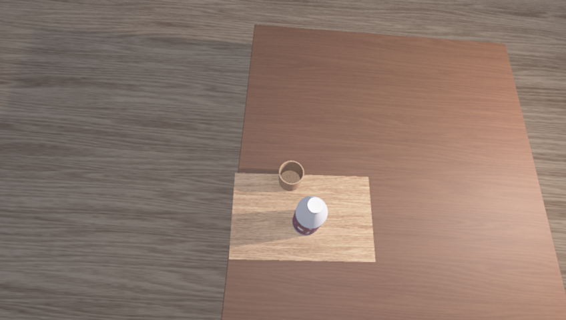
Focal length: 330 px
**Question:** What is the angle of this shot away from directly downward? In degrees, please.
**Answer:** 21°

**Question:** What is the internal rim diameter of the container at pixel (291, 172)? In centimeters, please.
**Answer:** 5.5 cm

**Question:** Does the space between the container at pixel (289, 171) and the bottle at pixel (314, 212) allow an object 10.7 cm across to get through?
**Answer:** no

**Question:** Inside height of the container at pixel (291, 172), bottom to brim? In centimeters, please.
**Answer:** 6.1 cm

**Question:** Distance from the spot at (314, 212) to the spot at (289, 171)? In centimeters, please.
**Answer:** 22.8 cm

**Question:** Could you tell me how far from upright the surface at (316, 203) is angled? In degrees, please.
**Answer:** 90°

